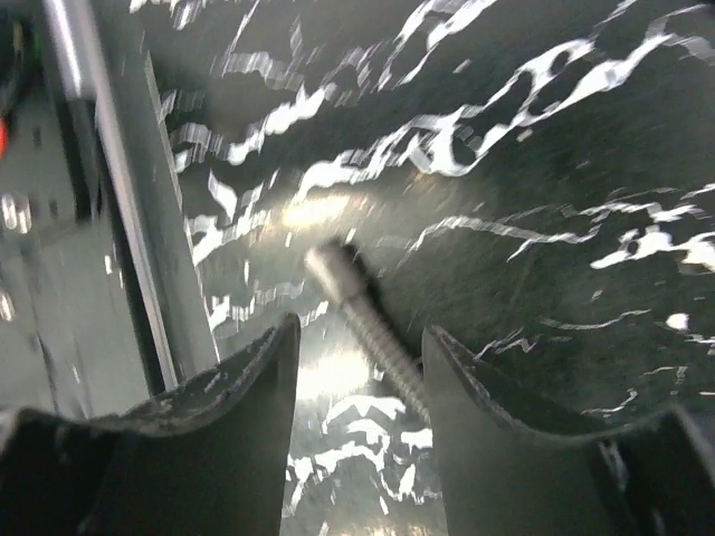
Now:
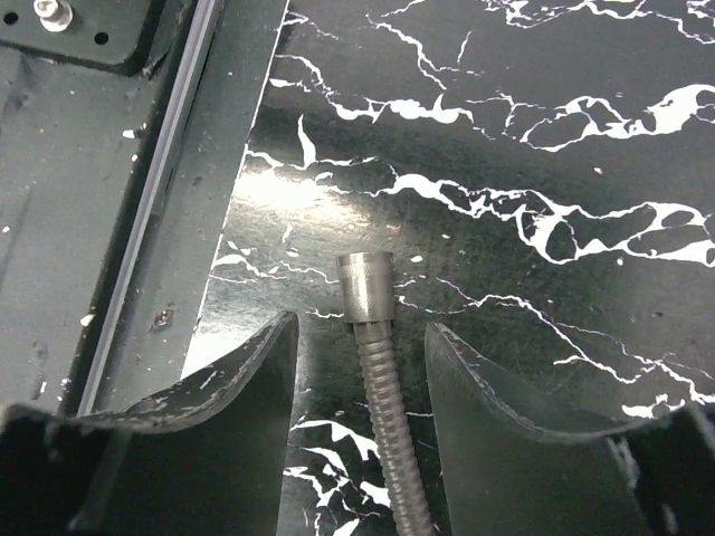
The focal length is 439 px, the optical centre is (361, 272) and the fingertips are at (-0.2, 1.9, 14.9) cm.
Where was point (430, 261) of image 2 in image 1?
[363, 228]
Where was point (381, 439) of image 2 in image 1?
[404, 390]
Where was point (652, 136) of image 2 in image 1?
[490, 8]
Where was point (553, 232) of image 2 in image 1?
[453, 143]
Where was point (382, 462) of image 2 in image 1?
[413, 409]
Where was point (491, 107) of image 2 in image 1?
[339, 80]
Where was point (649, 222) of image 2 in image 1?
[531, 86]
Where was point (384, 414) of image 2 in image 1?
[396, 370]
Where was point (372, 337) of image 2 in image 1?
[354, 312]
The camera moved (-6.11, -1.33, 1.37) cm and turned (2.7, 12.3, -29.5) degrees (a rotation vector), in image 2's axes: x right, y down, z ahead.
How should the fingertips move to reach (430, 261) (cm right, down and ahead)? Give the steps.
Match in image 1: (363, 228)
Lens distortion: small
Without the rotation = (363, 228) rotated by (-2.7, -12.3, 29.5) degrees = (288, 230)
Disparity in x = 288 − 430 = -142 px
Pixels from centre = 288 − 361 = -73 px
Depth = (focal length × move right − pixels from centre × move ahead) / disparity = (439 × (-6.11) − (-73) × 1.37) / (-142) = (-2682.29 − (-100.01)) / (-142) = -2582.28 / (-142) = 18.2 cm
Right of the camera = (x − centre x) × depth / focal length = (430 − 361) × 18.2 / 439 = 2.9 cm
Down from the camera = (y − centre y) × depth / focal length = (261 − 272) × 18.2 / 439 = -0.5 cm
From the fingertips = (right, down, depth) − fingertips = (2.9, -0.5, 18.2) − (-0.2, 1.9, 14.9) = (3.1, -2.4, 3.3) cm
Would the fingertips close on that exact spot? no
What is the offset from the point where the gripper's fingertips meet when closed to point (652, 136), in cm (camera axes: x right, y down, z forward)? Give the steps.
Match in image 1: (490, 8)
Lens distortion: small
Without the rotation = (490, 8) rotated by (-2.7, -12.3, 29.5) degrees = (491, 116)
Disparity in x = 491 − 652 = -161 px
Pixels from centre = 491 − 361 = 130 px
Depth = (focal length × move right − pixels from centre × move ahead) / disparity = (439 × (-6.11) − 130 × 1.37) / (-161) = (-2682.29 − 178.1) / (-161) = -2860.39 / (-161) = 17.8 cm
Right of the camera ≈ 12.0 cm
Down from the camera ≈ -5.6 cm
From the fingertips = (right, down, depth) − fingertips = (12.0, -5.6, 17.8) − (-0.2, 1.9, 14.9) = (12.2, -7.5, 2.9) cm
Would the fingertips close on that exact spot? no
